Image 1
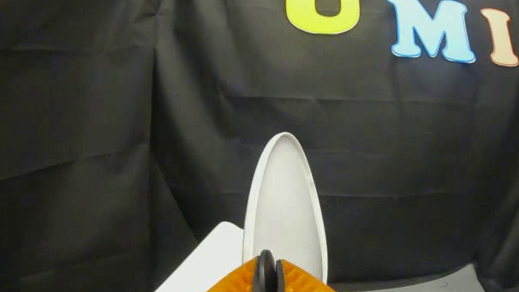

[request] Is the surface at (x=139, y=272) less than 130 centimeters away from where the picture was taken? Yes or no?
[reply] yes
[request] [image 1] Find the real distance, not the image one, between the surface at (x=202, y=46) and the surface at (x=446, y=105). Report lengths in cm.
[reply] 100.1 centimeters
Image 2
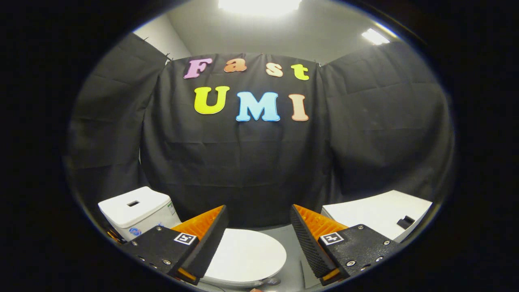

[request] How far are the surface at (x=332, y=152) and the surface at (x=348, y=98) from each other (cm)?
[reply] 58.2 centimeters
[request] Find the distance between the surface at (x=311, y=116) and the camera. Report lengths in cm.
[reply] 119.3 centimeters
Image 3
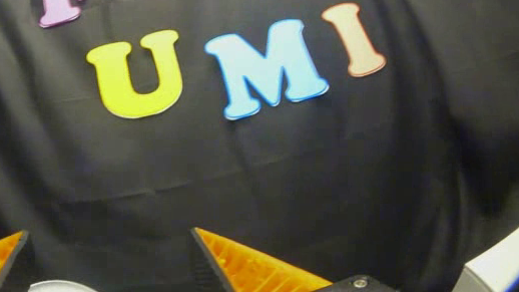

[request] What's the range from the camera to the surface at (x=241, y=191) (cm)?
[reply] 109.4 centimeters
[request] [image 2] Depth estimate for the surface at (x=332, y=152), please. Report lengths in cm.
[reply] 107.4 centimeters
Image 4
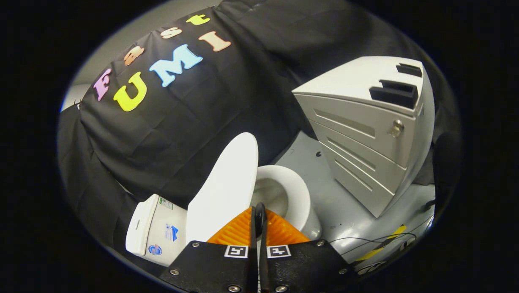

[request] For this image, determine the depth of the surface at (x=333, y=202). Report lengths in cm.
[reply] 60.2 centimeters
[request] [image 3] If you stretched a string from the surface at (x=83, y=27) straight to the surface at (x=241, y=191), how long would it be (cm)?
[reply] 91.2 centimeters
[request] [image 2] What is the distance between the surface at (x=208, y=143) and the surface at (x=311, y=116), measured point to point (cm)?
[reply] 98.7 centimeters
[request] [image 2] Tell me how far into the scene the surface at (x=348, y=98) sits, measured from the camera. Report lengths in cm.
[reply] 90.8 centimeters
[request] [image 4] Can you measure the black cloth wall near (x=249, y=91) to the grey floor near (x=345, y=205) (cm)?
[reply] 110.8 centimeters
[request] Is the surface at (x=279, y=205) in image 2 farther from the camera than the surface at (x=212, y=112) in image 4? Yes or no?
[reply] yes
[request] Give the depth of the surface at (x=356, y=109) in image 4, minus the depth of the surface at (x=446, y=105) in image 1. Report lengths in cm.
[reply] -72.3 centimeters
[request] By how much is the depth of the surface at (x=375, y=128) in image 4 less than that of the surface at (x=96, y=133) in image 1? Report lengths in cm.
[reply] 61.8 centimeters
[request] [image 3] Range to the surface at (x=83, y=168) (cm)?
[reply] 99.6 centimeters
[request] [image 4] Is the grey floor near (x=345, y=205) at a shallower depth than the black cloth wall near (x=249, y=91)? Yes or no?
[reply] yes
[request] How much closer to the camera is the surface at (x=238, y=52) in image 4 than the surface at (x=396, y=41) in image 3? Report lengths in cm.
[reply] 31.5 centimeters
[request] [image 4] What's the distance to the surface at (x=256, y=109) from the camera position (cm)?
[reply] 109.8 centimeters
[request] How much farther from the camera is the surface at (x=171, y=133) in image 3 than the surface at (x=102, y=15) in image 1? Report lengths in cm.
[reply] 32.9 centimeters
